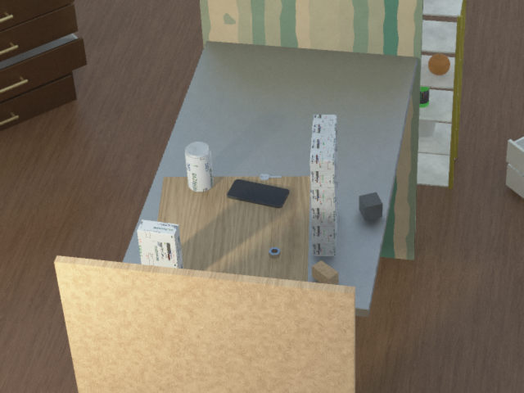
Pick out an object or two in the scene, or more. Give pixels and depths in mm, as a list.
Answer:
- block (370,206): 3675 mm
- box (160,244): 3468 mm

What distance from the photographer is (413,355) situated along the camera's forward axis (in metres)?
4.432

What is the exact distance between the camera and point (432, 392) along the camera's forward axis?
4.319 meters

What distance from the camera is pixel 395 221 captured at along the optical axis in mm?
4651

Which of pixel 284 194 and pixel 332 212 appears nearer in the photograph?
pixel 332 212

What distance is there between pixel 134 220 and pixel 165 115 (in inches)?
22.81

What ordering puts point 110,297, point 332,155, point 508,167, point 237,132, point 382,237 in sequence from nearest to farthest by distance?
point 110,297 < point 332,155 < point 382,237 < point 237,132 < point 508,167

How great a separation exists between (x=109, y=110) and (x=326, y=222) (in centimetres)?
204.8

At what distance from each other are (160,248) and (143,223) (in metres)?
0.071

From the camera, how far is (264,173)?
151.60 inches

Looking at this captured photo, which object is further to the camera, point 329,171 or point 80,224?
point 80,224

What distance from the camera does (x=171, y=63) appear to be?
5.621m

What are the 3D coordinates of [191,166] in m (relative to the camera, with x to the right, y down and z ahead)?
(-0.179, -0.076, 3.756)

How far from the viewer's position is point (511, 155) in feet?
15.989

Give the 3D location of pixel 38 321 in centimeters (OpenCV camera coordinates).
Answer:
(-70.2, 39.1, 460.9)

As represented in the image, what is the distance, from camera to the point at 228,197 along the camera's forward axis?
12.423 ft

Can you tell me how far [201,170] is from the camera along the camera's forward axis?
376.0 cm

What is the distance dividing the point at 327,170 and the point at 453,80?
4.579 ft
